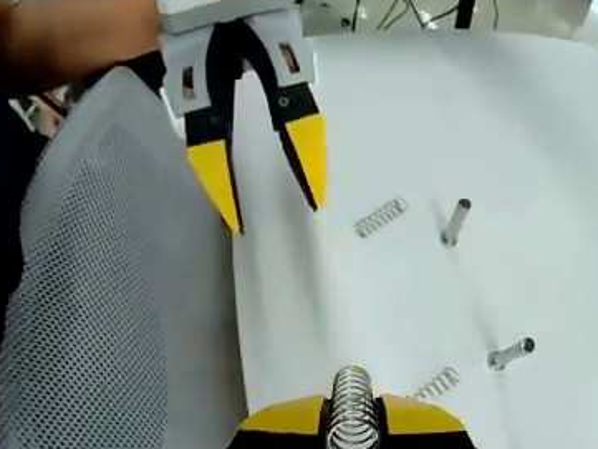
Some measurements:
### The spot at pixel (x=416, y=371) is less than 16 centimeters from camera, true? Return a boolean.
False

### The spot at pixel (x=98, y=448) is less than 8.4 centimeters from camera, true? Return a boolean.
False

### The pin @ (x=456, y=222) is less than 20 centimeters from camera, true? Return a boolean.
False

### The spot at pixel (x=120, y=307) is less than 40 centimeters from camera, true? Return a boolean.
True

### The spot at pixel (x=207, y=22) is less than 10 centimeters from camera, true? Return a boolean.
False

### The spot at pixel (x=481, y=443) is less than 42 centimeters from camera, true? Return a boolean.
True

